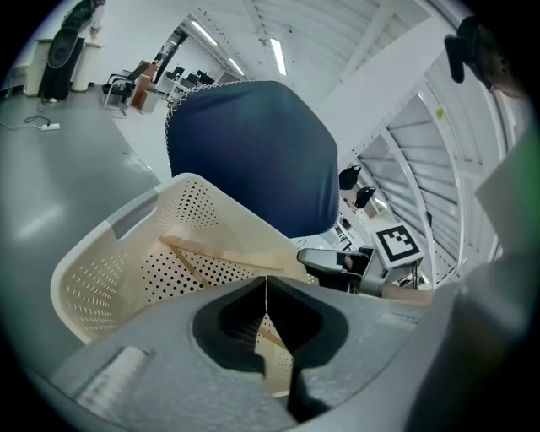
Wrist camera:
depth of the surface at [291, 225]: 36.3cm
depth of the surface at [185, 272]: 20.8cm
depth of the surface at [183, 272]: 20.7cm
depth of the surface at [344, 148]: 47.3cm
depth of the surface at [327, 142]: 29.6cm
depth of the surface at [281, 174]: 28.9cm
